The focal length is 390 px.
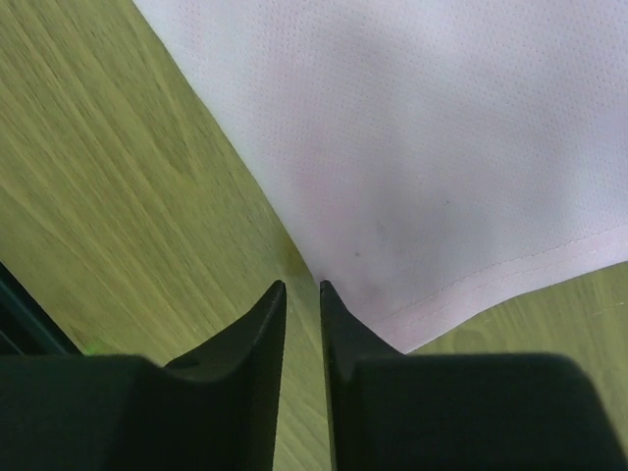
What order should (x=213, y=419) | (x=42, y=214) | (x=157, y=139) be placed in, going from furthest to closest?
(x=42, y=214), (x=157, y=139), (x=213, y=419)

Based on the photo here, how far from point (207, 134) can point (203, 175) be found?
15 mm

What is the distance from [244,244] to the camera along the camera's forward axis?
0.509 ft

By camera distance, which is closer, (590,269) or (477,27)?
(477,27)

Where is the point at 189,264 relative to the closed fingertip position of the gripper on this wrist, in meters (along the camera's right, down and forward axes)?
(-0.048, -0.008, 0.015)

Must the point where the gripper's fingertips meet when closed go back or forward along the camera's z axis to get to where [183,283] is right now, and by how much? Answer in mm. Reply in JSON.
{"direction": "forward", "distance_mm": 21}

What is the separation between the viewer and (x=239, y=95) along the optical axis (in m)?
0.126

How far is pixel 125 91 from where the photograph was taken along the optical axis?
5.14 inches

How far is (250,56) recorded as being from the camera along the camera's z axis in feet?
0.392

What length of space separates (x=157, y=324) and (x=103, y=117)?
9.8 cm

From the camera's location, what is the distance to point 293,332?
17.5 cm

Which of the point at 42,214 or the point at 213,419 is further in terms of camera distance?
the point at 42,214

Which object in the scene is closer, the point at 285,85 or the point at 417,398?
the point at 417,398

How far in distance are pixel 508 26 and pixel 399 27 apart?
0.030 metres

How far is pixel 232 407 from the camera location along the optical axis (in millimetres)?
57

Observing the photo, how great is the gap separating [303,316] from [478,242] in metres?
0.078

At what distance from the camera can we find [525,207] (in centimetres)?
13.1

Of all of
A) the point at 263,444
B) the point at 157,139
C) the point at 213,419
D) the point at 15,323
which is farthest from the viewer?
the point at 15,323

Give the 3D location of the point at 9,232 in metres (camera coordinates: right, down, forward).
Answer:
(-0.137, -0.002, 0.169)

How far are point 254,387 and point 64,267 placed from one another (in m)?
0.146

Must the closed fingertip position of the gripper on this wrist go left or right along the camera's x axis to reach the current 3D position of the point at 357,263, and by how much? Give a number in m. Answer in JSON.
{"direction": "right", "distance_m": 0.022}

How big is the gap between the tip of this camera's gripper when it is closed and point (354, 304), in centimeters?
2.7

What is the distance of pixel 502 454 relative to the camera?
0.028 meters

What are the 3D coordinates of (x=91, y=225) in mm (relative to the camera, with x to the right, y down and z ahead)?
(-95, -5, 161)

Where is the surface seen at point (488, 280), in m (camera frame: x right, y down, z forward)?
(0.066, 0.016, 0.148)

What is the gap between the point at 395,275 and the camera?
0.152m

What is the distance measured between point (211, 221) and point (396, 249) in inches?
2.87
